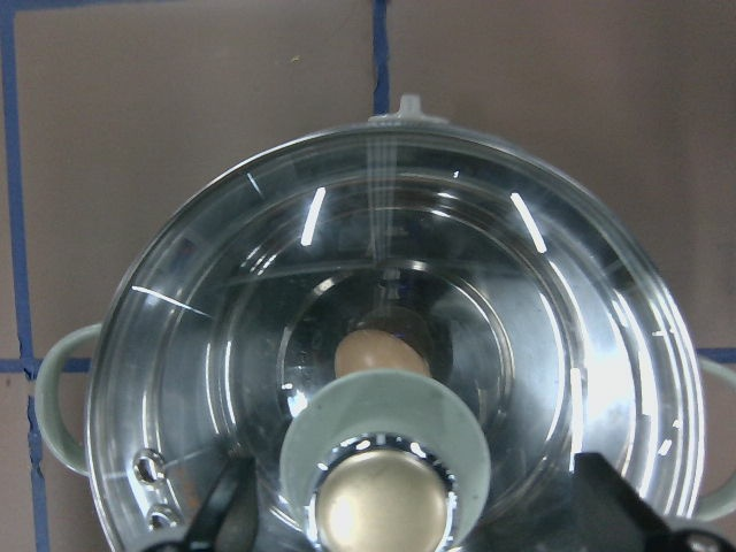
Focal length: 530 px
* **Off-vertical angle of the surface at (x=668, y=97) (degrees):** 90
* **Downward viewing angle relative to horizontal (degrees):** 84
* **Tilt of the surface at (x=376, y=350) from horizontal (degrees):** 40
